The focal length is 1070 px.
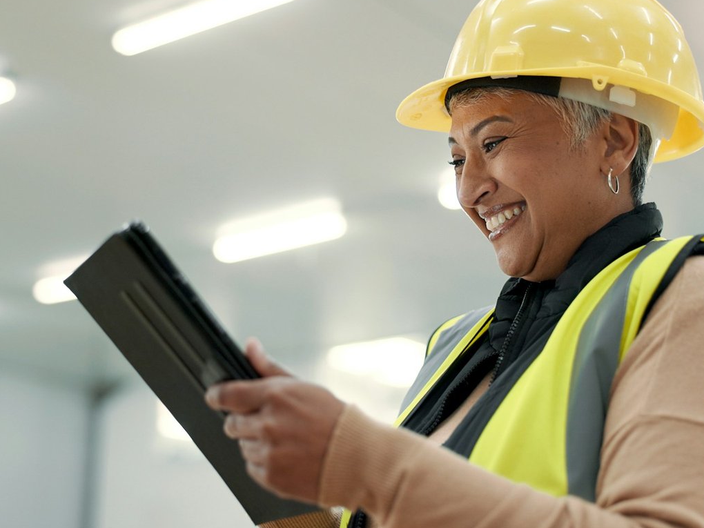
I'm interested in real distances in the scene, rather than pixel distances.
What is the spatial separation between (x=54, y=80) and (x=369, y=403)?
7510mm

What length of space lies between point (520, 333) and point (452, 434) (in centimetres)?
22

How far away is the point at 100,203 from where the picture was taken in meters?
8.35

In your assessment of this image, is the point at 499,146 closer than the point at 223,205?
Yes

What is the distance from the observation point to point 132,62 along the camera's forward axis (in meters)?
6.09

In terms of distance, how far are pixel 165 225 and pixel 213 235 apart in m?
0.46

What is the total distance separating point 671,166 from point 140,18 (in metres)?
3.87

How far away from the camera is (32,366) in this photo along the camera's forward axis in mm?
14154

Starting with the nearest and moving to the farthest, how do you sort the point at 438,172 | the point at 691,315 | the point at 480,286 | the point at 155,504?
the point at 691,315, the point at 438,172, the point at 480,286, the point at 155,504

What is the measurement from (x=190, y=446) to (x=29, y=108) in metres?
7.75

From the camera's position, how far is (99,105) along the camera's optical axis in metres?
6.64

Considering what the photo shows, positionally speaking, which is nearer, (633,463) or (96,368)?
(633,463)

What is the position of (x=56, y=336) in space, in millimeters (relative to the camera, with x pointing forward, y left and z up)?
(12717, 3492, -856)

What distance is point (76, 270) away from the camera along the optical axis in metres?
1.36

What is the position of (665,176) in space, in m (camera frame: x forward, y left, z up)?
(7.66, -2.25, 0.63)

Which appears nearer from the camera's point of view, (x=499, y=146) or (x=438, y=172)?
(x=499, y=146)

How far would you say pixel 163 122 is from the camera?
271 inches

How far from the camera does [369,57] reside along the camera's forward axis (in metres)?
6.03

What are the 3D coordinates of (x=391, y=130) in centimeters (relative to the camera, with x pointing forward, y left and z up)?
(699, -26, 88)

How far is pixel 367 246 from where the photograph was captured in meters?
9.40

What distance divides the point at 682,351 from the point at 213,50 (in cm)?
505

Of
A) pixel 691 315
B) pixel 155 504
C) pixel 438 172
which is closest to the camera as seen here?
pixel 691 315

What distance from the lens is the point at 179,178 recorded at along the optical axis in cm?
784
